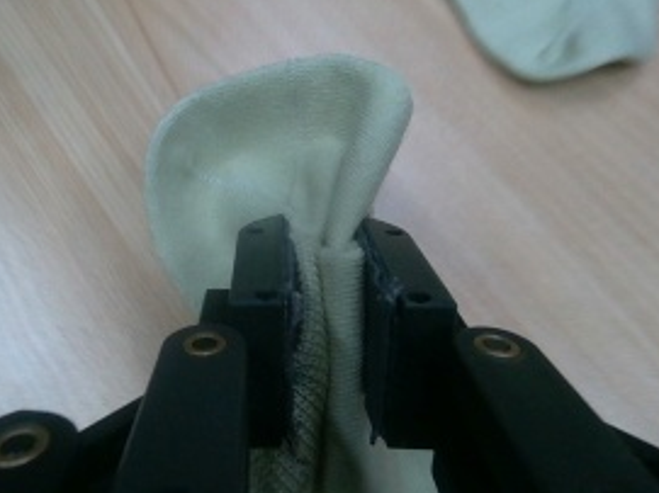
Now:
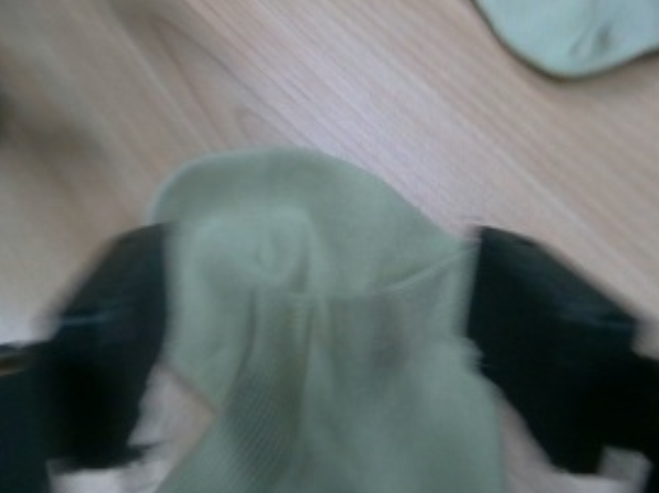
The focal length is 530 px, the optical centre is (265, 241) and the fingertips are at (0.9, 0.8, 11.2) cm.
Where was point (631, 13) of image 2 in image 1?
[599, 23]
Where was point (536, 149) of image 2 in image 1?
[500, 150]
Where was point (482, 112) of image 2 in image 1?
[451, 110]
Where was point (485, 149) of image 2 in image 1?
[451, 147]
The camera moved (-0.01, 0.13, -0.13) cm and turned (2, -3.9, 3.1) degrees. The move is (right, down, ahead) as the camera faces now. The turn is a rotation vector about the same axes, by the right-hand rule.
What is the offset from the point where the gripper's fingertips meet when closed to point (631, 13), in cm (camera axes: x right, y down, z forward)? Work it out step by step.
Same point in image 1: (599, 23)
Lens distortion: small
Corrected for the turn = (599, 23) rotated by (-2, 3.9, -3.1) degrees = (634, 16)
Disparity in x = 634 - 631 = 3 px, too small to triangulate
Estimated depth ≈ 17.4 cm
Right of the camera ≈ 12.2 cm
Down from the camera ≈ -7.6 cm
Offset = (right, down, depth) - fingertips = (12.2, -7.6, 17.4) - (0.9, 0.8, 11.2) = (11.3, -8.4, 6.2) cm
Would the fingertips close on that exact spot? no
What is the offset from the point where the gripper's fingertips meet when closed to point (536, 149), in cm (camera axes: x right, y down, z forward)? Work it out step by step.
Same point in image 1: (500, 150)
Lens distortion: small
Corrected for the turn = (500, 150) rotated by (-2, 3.9, -3.1) degrees = (538, 152)
Disparity in y = 152 - 149 = 3 px, too small to triangulate
Estimated depth ≈ 16.5 cm
Right of the camera = (x - centre x) × depth / focal length = (536 - 265) × 16.5 / 530 = 8.4 cm
Down from the camera = (y - centre y) × depth / focal length = (149 - 241) × 16.5 / 530 = -2.9 cm
Offset = (right, down, depth) - fingertips = (8.4, -2.9, 16.5) - (0.9, 0.8, 11.2) = (7.5, -3.7, 5.3) cm
Would the fingertips close on that exact spot? no
